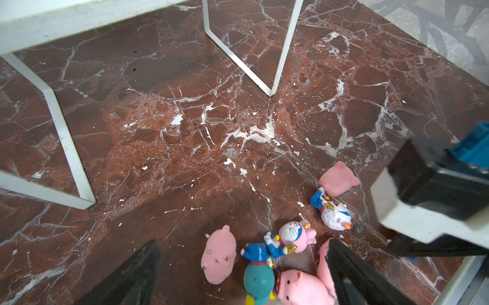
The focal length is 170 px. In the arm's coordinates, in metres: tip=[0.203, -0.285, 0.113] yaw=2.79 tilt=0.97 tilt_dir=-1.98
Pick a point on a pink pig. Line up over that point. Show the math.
Pink pig: pixel (219, 252)
Going straight down, the gripper lands at: (235, 251)
Offset right in the image ≈ -0.015 m
Offset up in the image ≈ 0.000 m
Image right, in the arm's axes = (cos(yaw), sin(yaw)) = (cos(2.79), sin(2.79)) = (-0.939, 0.344)
Image up, in the arm's axes = (-sin(yaw), cos(yaw)) = (-0.344, -0.939)
Move = offset right × image right + offset up × image up = -0.015 × (-0.939, 0.344) + 0.000 × (-0.344, -0.939) = (0.014, -0.005) m
New position = tip + move = (0.203, -0.285) + (0.014, -0.005) = (0.217, -0.290) m
Length of the move = √(0.014² + (-0.005)²) = 0.015 m
Lined up before moving (within 0.02 m)? 0.015 < 0.02, so yes
